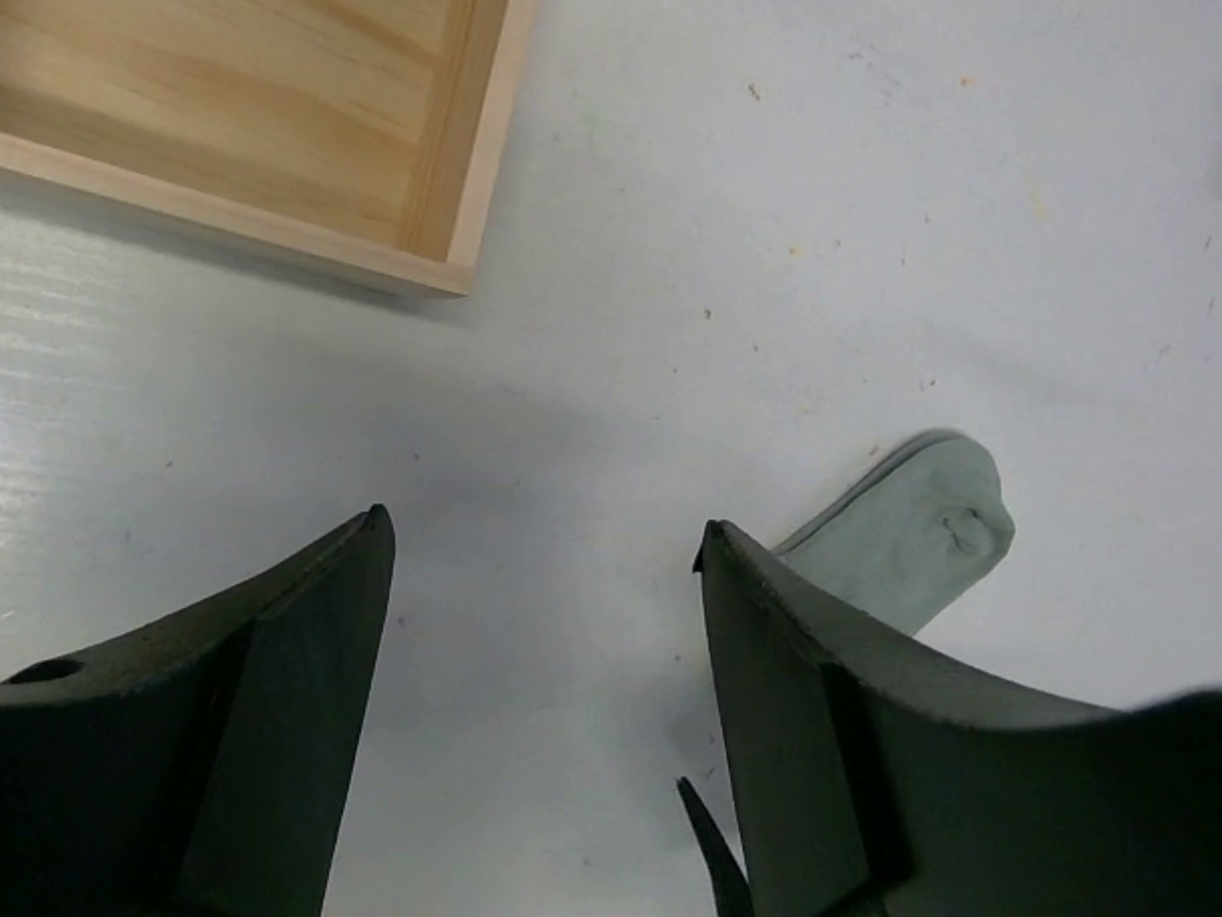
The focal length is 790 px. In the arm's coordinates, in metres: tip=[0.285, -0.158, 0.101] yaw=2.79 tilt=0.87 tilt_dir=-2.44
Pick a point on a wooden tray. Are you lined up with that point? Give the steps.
Wooden tray: at (306, 109)
Where the gripper would land if it went straight down: (399, 456)
Error right in the image ~ -0.024 m
Error up in the image ~ 0.092 m
Image right, in the arm's axes = (cos(yaw), sin(yaw)) = (cos(2.79), sin(2.79)) = (-0.939, 0.344)
Image up, in the arm's axes = (-sin(yaw), cos(yaw)) = (-0.344, -0.939)
Move = error right * image right + error up * image up = -0.024 * (-0.939, 0.344) + 0.092 * (-0.344, -0.939) = (-0.009, -0.095) m
New position = tip + move = (0.285, -0.158) + (-0.009, -0.095) = (0.276, -0.253) m
Length of the move = sqrt((-0.009)**2 + (-0.095)**2) = 0.095 m
Lined up (within 0.02 m)? 0.095 >= 0.02, so no
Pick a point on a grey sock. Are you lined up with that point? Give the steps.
Grey sock: at (922, 526)
Where the gripper would land if it went straight down: (399, 456)
Error right in the image ~ 0.219 m
Error up in the image ~ -0.045 m
Image right, in the arm's axes = (cos(yaw), sin(yaw)) = (cos(2.79), sin(2.79)) = (-0.939, 0.344)
Image up, in the arm's axes = (-sin(yaw), cos(yaw)) = (-0.344, -0.939)
Move = error right * image right + error up * image up = 0.219 * (-0.939, 0.344) + (-0.045) * (-0.344, -0.939) = (-0.190, 0.118) m
New position = tip + move = (0.285, -0.158) + (-0.190, 0.118) = (0.095, -0.040) m
Length of the move = sqrt((-0.190)**2 + 0.118**2) = 0.224 m
Lined up (within 0.02 m)? 0.224 >= 0.02, so no
